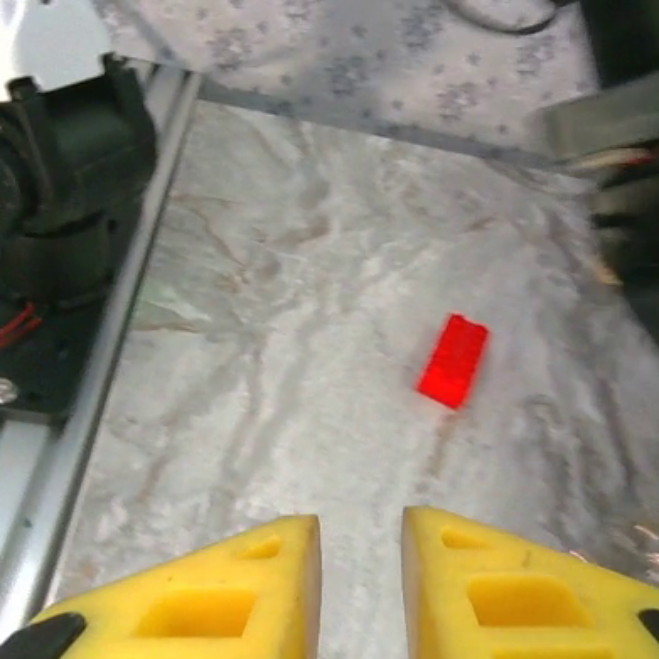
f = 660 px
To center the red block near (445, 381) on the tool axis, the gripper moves 6 cm right and 15 cm down.
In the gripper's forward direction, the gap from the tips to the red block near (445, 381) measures 28 cm.
